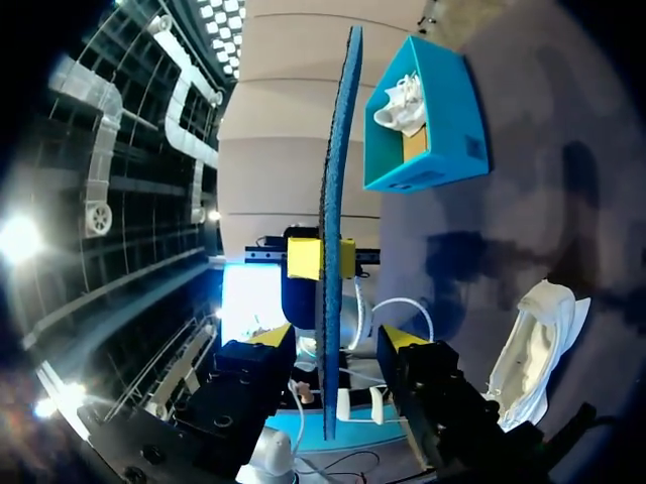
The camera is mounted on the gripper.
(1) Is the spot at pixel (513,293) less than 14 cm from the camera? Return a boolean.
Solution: false
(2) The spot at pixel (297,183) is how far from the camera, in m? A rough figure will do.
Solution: around 1.72 m
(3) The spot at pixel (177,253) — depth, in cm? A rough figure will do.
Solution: around 409 cm
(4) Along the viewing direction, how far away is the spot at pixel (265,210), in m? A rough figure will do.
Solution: around 1.78 m
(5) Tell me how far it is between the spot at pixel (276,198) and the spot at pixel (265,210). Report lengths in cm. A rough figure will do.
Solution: around 14 cm
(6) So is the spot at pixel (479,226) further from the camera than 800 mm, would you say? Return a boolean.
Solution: false
